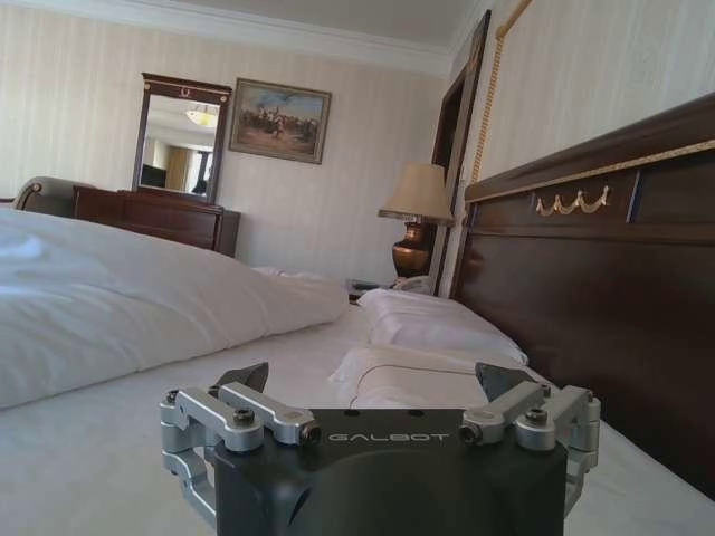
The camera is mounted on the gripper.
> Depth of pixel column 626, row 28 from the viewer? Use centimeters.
101
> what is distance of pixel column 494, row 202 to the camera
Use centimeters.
165
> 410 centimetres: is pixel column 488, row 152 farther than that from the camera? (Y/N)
N.
